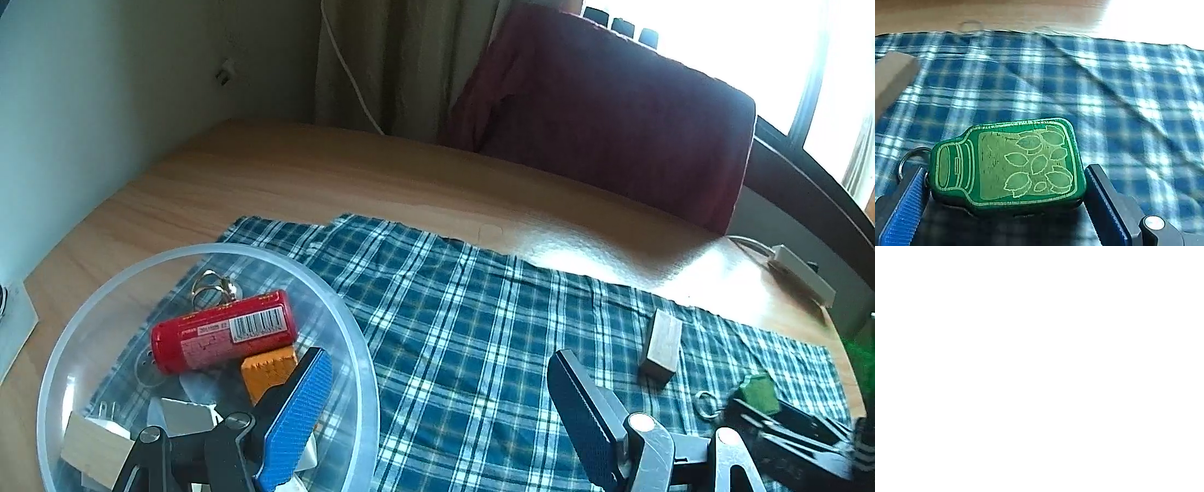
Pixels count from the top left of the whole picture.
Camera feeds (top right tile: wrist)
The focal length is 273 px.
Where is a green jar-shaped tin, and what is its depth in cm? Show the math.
Location: (1022, 166)
Endpoints: (927, 174), (1081, 160)
Apparent size = sqrt((1081 - 927)**2 + (174 - 160)**2) = 155 px
True size ~ 6.4 cm
Distance = focal length * true size / apparent size = 273 * 6.4 / 155 = 11.3 cm
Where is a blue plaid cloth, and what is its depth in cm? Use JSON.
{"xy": [1184, 117], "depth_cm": 13.8}
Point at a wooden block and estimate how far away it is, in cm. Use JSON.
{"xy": [879, 91], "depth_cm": 16.1}
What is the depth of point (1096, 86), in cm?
16.1
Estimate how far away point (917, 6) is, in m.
0.24
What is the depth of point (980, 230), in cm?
11.4
